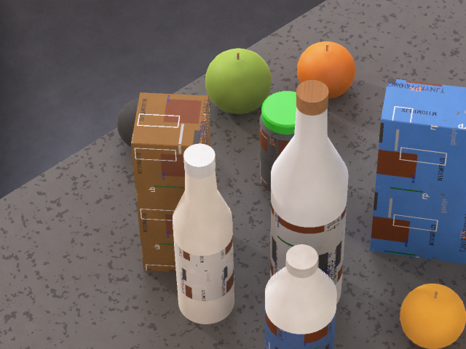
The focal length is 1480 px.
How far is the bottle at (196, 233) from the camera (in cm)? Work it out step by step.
True size ≈ 5.9 cm
Endpoints: (173, 235), (232, 232)
Size in pixels = √((232 − 173)² + (235 − 232)²) = 59 px
Depth = focal length × true size ÷ size in pixels = 1480 × 5.9 ÷ 59 = 148.0 cm
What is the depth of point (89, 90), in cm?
304.3
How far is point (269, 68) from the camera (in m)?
1.825
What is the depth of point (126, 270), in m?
1.617
